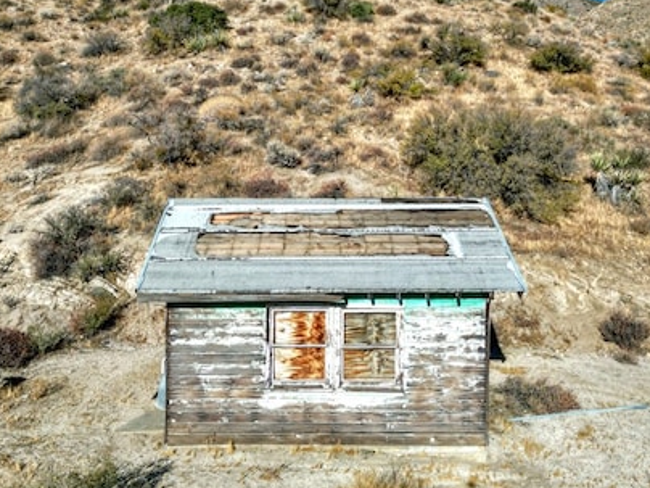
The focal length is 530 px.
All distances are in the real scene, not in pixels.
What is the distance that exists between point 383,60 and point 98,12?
2057 centimetres

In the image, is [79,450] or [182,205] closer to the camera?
[79,450]

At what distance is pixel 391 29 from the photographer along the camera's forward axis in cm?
3184

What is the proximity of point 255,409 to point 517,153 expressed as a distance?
14.8 meters

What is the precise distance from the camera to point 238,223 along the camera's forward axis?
35.5 ft

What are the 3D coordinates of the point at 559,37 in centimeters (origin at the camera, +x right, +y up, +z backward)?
(1498, 1320, -3343)

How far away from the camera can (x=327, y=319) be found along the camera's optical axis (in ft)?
30.6

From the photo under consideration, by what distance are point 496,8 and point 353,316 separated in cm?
3387

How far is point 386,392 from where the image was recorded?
9.51 m

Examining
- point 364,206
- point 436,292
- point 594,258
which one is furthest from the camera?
point 594,258

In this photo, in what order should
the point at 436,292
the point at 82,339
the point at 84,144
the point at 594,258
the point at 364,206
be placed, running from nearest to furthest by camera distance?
the point at 436,292 → the point at 364,206 → the point at 82,339 → the point at 594,258 → the point at 84,144

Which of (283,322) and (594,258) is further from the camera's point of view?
(594,258)

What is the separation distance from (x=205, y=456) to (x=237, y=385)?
1409 millimetres

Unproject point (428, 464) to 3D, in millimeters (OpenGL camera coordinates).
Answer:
(1809, -3827, -9457)

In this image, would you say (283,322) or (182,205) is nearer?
(283,322)

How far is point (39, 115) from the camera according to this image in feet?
77.9

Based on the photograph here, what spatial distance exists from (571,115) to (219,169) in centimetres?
1703

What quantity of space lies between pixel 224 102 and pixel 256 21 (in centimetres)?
1100

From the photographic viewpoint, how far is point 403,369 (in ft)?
31.0

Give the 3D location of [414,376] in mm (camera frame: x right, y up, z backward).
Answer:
(1573, -2309, -9476)

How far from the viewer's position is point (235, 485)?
29.1 feet

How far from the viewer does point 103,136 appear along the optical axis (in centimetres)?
2279

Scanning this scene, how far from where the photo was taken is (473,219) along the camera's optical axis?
10960mm
